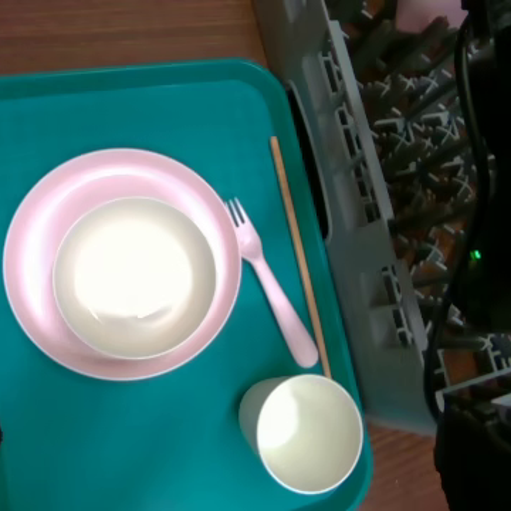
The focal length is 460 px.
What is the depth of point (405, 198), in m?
0.440
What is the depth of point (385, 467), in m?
0.407
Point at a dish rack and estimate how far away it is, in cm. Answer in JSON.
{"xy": [379, 75], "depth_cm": 45.1}
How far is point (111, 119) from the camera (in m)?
0.401
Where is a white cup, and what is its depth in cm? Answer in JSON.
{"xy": [300, 418], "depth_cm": 37.0}
